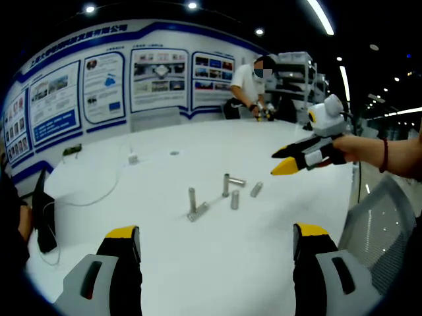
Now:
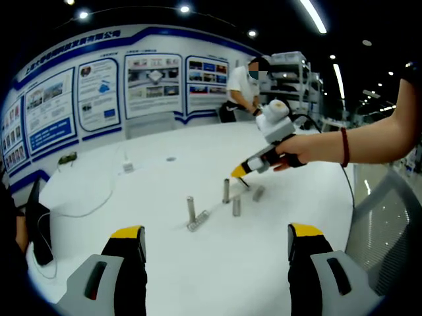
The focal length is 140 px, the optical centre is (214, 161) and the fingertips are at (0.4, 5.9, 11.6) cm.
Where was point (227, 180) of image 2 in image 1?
[227, 175]
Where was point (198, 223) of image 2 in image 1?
[198, 214]
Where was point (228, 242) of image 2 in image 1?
[225, 233]
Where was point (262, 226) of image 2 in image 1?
[258, 220]
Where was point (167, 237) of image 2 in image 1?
[168, 226]
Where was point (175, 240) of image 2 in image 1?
[175, 229]
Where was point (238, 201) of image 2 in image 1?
[236, 195]
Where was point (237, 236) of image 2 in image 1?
[234, 228]
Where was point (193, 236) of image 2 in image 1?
[193, 226]
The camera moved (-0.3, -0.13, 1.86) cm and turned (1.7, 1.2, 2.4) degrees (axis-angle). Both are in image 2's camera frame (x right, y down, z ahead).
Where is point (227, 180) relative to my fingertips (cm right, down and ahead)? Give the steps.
In image 1: (227, 175)
Lens distortion: small
With the camera's turn undone = (227, 175) rotated by (-1.7, -1.2, -2.4) degrees = (225, 179)
Parallax in x = 225 − 227 = -2 px, too small to triangulate
Depth by eye ≈ 28.4 cm
Right of the camera ≈ 2.8 cm
Down from the camera ≈ 3.9 cm
From the fingertips = (right, down, depth) − fingertips = (2.8, 3.9, 28.4) − (0.4, 5.9, 11.6) = (2.4, -2.0, 16.8) cm
Between the fingers? no
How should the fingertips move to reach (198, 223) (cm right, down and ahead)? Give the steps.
In image 1: (198, 214)
Lens distortion: small
With the camera's turn undone = (198, 214) rotated by (-1.7, -1.2, -2.4) degrees = (197, 220)
Parallax in y = 220 − 223 = -3 px, too small to triangulate
Depth by eye ≈ 24.3 cm
Right of the camera ≈ -2.9 cm
Down from the camera ≈ 11.7 cm
From the fingertips = (right, down, depth) − fingertips = (-2.9, 11.7, 24.3) − (0.4, 5.9, 11.6) = (-3.3, 5.8, 12.7) cm
Between the fingers? no
